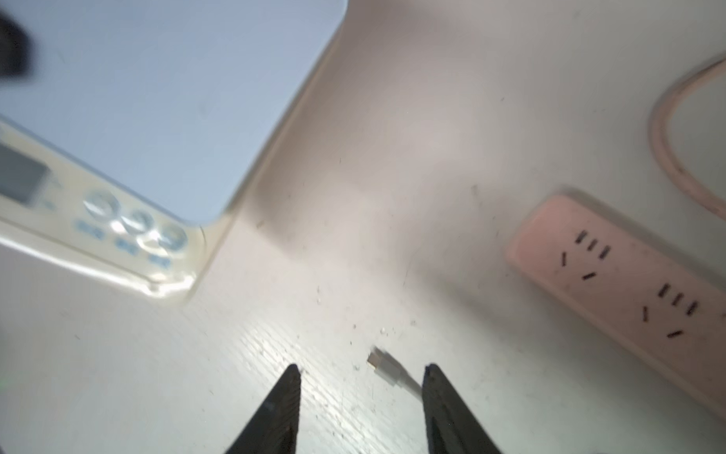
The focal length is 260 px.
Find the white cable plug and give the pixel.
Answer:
[382, 367]

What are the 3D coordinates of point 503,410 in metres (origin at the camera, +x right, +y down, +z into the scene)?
(0.086, 0.105, 0.162)

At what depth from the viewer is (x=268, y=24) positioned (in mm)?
116

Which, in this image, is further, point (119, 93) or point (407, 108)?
point (407, 108)

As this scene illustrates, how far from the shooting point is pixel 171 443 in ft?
0.658

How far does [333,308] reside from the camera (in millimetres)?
193

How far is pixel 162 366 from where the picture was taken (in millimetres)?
212

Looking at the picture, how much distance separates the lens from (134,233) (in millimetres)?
123

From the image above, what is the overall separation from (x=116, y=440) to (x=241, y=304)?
146mm

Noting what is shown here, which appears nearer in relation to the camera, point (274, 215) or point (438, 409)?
point (438, 409)

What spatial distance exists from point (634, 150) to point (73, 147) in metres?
0.303

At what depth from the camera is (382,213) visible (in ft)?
0.645

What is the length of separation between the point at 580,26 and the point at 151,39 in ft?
0.879

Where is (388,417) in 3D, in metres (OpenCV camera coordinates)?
(0.017, 0.117, 0.174)

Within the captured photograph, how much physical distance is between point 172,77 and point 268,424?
0.134 metres

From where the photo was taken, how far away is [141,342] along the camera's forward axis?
219 mm

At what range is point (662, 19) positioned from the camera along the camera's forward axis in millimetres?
181

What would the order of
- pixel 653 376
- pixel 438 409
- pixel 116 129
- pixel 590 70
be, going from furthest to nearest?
pixel 590 70, pixel 653 376, pixel 116 129, pixel 438 409

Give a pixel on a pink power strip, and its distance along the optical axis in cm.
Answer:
(618, 279), 13.8 cm

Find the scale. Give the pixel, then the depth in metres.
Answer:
[145, 97], 0.114 metres
